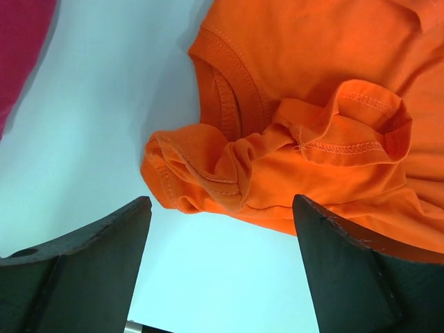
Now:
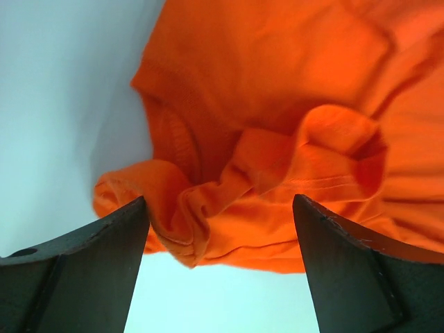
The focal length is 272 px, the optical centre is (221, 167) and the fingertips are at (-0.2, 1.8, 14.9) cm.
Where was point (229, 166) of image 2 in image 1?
[270, 126]
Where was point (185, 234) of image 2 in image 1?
[230, 174]
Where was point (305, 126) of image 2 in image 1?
[337, 97]
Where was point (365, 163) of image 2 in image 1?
[390, 135]
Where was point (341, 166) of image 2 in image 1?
[370, 135]
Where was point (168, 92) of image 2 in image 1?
[220, 61]
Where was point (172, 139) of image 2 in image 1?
[219, 104]
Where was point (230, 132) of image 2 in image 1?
[269, 101]
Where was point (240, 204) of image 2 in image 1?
[278, 159]
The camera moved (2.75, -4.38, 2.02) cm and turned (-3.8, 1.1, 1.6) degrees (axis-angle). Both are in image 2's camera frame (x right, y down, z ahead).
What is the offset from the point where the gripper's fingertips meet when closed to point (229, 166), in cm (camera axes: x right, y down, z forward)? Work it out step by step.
Match in image 1: (270, 126)
Lens distortion: small
Corrected for the turn = (270, 126) rotated by (3.8, -1.1, -1.6) degrees = (264, 106)
Parallax in y = 106 - 166 = -60 px
Pixels from centre = 106 - 167 = -61 px
Depth = (focal length * move down - pixels from centre * move ahead) / parallax = (272 * (-4.38) - (-61) * 2.02) / (-60) = (-1191.36 - (-123.22)) / (-60) = -1068.14 / (-60) = 17.8 cm
Right of the camera = (x - centre x) * depth / focal length = (229 - 221) * 17.8 / 272 = 0.5 cm
Down from the camera = (y - centre y) * depth / focal length = (166 - 167) * 17.8 / 272 = -0.1 cm
Offset = (right, down, depth) - fingertips = (0.5, -0.1, 17.8) - (-0.2, 1.8, 14.9) = (0.7, -1.9, 2.9) cm
Would closing now pinch that exact spot? no
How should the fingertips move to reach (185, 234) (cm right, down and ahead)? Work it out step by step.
Match in image 1: (230, 174)
Lens distortion: small
Corrected for the turn = (230, 174) rotated by (3.8, -1.1, -1.6) degrees = (225, 156)
Parallax in y = 156 - 234 = -78 px
Pixels from centre = 156 - 167 = -11 px
Depth = (focal length * move down - pixels from centre * move ahead) / parallax = (272 * (-4.38) - (-11) * 2.02) / (-78) = (-1191.36 - (-22.22)) / (-78) = -1169.14 / (-78) = 15.0 cm
Right of the camera = (x - centre x) * depth / focal length = (185 - 221) * 15.0 / 272 = -2.0 cm
Down from the camera = (y - centre y) * depth / focal length = (234 - 167) * 15.0 / 272 = 3.7 cm
Offset = (right, down, depth) - fingertips = (-2.0, 3.7, 15.0) - (-0.2, 1.8, 14.9) = (-1.8, 1.9, 0.1) cm
Would closing now pinch that exact spot? maybe
